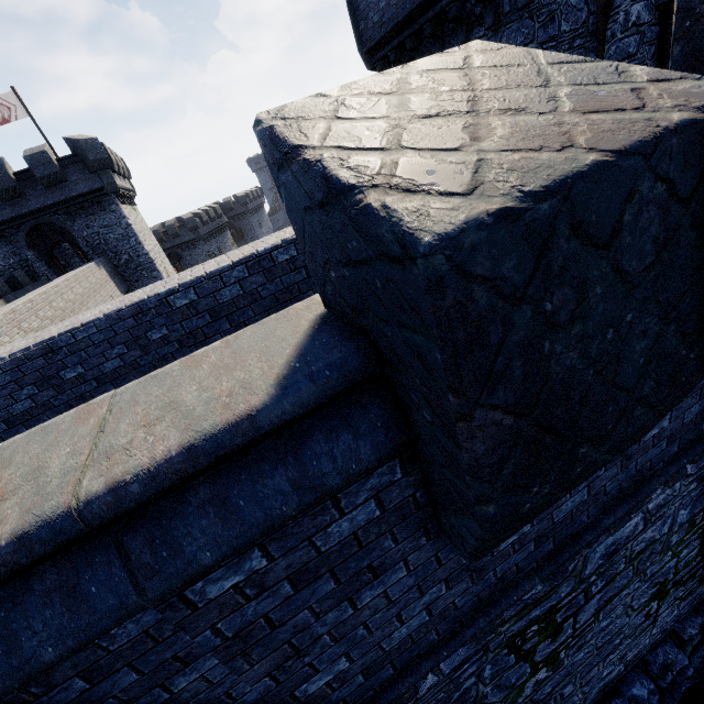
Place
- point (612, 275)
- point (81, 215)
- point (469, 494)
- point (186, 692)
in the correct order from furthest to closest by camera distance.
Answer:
point (81, 215) → point (186, 692) → point (469, 494) → point (612, 275)

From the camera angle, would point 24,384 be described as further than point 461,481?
Yes

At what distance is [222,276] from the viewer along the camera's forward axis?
16.0 ft

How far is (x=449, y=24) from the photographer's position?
9477mm

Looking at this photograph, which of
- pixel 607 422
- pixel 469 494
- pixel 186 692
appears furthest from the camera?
pixel 186 692

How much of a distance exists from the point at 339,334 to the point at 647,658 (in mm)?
10931

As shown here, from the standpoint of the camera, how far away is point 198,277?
4.78m

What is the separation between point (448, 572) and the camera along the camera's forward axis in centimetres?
233

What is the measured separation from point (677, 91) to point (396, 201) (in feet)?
3.55

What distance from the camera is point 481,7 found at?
8.51m

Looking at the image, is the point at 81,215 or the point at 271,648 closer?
the point at 271,648

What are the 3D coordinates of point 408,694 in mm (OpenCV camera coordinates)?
(482, 2915, 2994)

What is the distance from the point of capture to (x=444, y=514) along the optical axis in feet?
5.94

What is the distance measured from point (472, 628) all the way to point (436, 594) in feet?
2.11

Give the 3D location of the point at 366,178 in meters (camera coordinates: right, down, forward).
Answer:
(0.05, -0.53, 1.08)

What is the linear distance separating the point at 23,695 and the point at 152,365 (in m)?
4.01

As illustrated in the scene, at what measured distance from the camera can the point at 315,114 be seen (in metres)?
1.50

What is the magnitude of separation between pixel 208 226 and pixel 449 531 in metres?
57.0

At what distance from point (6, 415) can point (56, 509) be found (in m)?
4.58

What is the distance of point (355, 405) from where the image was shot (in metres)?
1.61

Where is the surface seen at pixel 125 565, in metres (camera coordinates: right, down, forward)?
(-0.88, 0.83, 1.36)

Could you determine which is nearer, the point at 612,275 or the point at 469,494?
the point at 612,275

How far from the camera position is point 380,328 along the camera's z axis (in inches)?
53.2
